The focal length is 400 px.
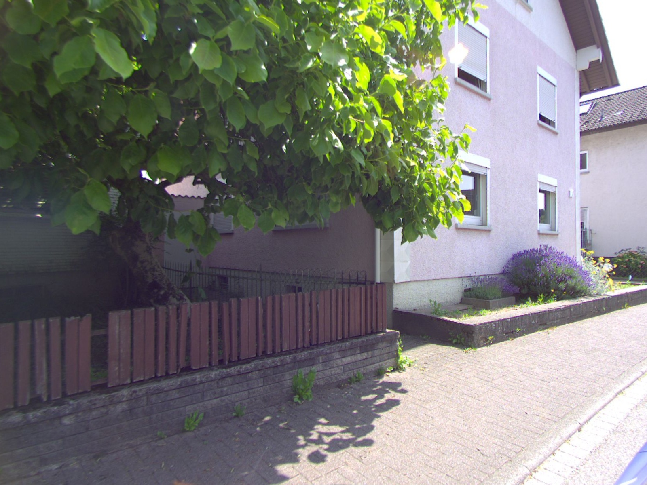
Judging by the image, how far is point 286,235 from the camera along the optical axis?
8.54 metres

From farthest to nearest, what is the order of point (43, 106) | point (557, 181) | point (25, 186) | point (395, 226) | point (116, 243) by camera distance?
point (557, 181) > point (116, 243) > point (395, 226) > point (25, 186) > point (43, 106)

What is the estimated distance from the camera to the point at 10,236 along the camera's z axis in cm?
750

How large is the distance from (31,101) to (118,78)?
3.40 ft

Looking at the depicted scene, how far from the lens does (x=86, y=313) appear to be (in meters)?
7.65

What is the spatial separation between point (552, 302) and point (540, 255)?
39.9 inches

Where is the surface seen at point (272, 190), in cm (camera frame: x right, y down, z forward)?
(-46, -45, 367)

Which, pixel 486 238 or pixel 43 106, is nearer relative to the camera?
pixel 43 106

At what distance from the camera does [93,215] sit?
2.61m

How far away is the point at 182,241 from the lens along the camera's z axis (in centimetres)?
319

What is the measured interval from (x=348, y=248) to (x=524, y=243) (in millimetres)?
4692

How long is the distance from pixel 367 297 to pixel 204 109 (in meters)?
4.92

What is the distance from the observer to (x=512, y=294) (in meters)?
7.69

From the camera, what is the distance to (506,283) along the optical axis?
752 centimetres

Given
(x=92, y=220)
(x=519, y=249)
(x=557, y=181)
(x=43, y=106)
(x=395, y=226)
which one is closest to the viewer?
(x=43, y=106)

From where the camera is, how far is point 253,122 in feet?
8.13

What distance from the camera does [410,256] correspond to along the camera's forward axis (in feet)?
21.1

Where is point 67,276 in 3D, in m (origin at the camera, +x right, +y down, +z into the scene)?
(-5.10, 0.65, 8.27)

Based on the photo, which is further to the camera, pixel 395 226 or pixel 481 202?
pixel 481 202

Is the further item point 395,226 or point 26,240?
point 26,240

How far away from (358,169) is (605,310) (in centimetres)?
727

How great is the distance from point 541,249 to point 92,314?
9845 millimetres

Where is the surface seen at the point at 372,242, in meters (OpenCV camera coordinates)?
(0.82, 0.00, 6.63)
